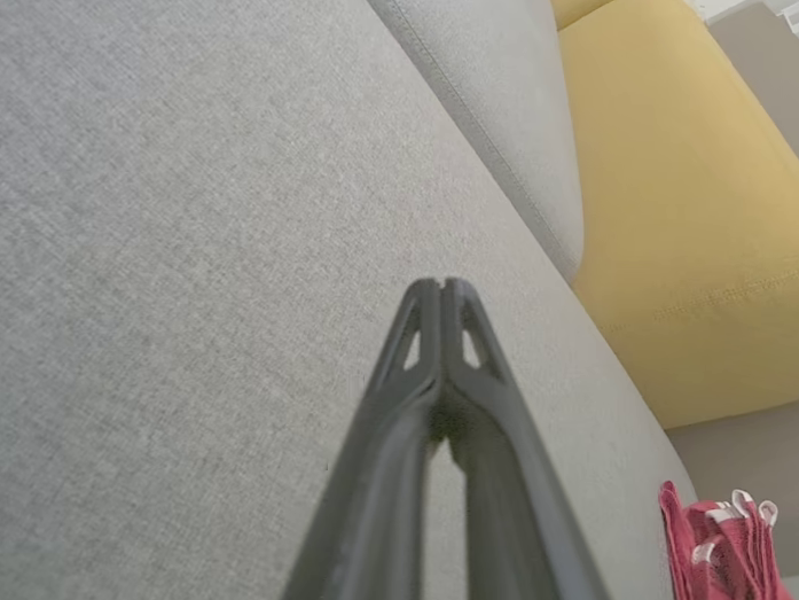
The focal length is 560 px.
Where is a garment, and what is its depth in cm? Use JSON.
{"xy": [731, 568], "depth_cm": 46.5}
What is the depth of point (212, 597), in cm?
16.2
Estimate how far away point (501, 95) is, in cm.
69.8
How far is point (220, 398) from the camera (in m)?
0.18
